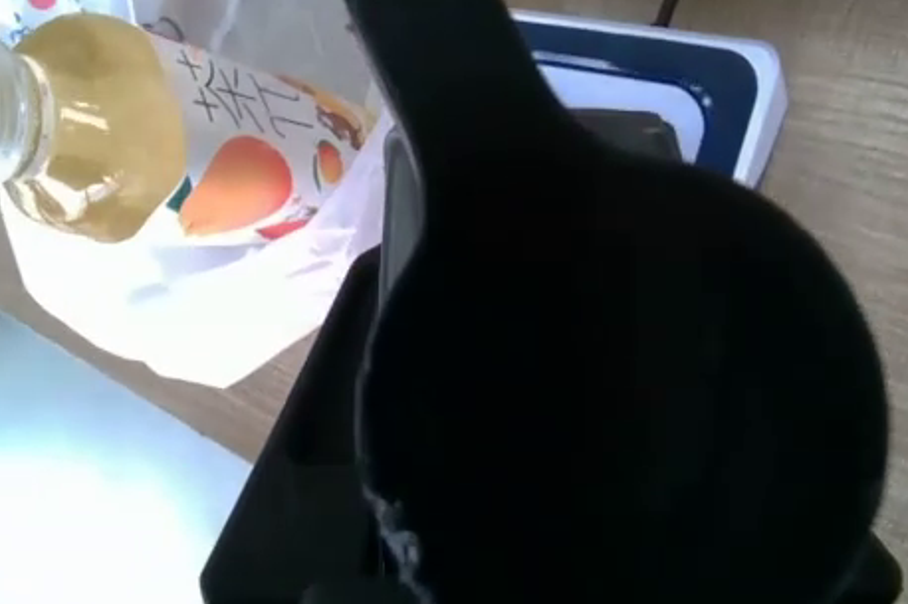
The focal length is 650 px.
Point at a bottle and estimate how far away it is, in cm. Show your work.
Pixel: (141, 141)
Edges: (70, 233), (137, 28)
Apparent size = sqrt((137 - 70)^2 + (233 - 28)^2) = 216 px
True size: about 6.5 cm
Depth = focal length * true size / apparent size = 650 * 6.5 / 216 = 19.6 cm
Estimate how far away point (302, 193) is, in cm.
24.0
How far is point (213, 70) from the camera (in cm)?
21.6
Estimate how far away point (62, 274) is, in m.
0.270
